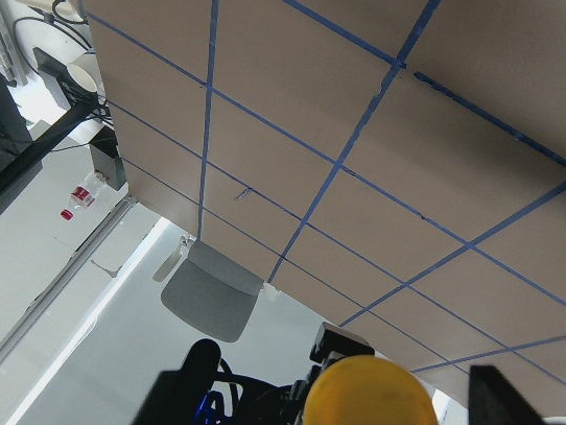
the point at column 381, row 207 observed depth:
79.7 cm
the point at column 446, row 319 depth beyond the point at column 315, row 87:
35.2 cm
distance camera to the point at column 381, row 14:
50.5 cm
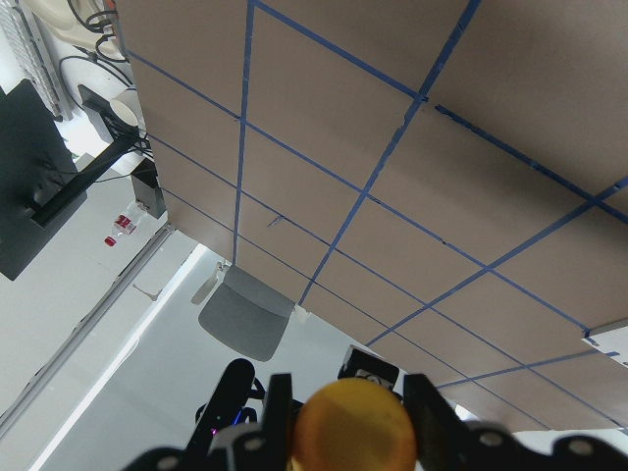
the point at column 341, row 396 observed depth:
14.7 cm
the point at column 217, row 138 depth beyond the point at column 469, row 16:
42.9 cm
distance camera to the point at column 34, row 386:
121.7 cm
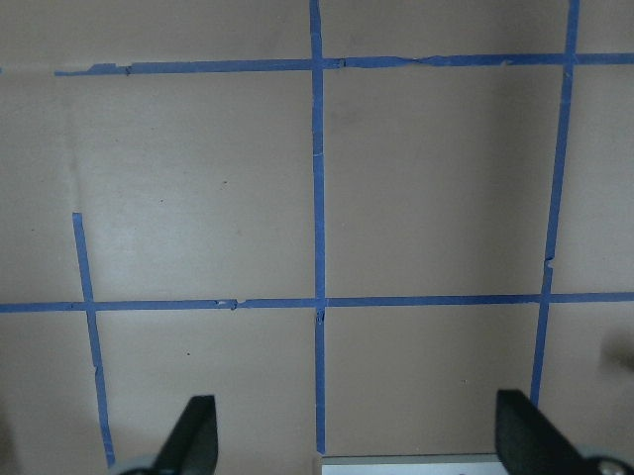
the point at column 67, row 345 observed depth:
50.7 cm
distance camera to the point at column 312, row 384:
51.8 cm
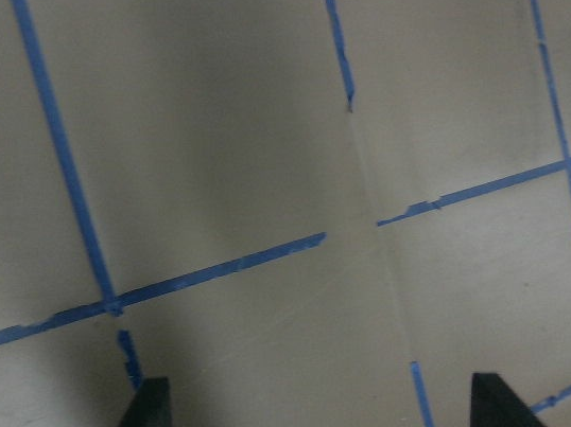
the point at column 57, row 241 observed depth:
35.6 cm
distance camera to the point at column 193, row 402:
39.6 cm
